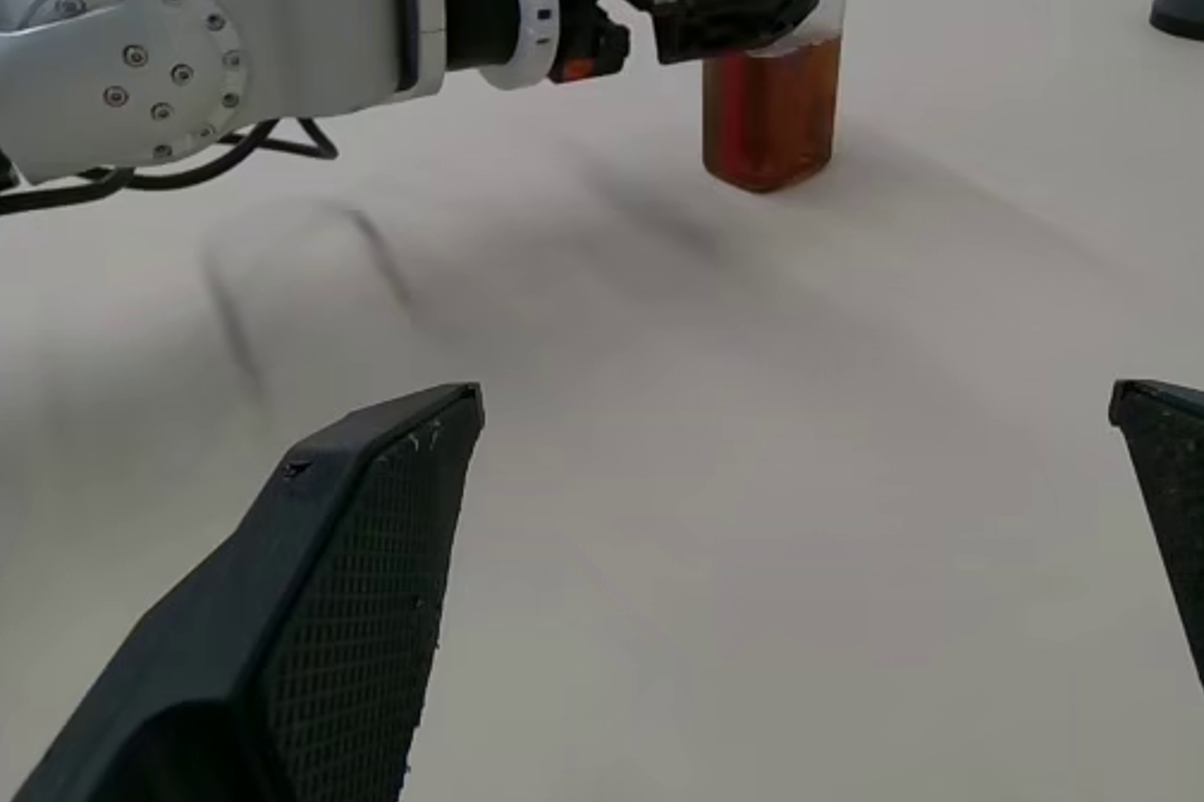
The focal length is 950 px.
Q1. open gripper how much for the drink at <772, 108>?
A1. About 57 millimeters.

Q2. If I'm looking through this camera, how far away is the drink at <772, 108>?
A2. About 393 millimeters.

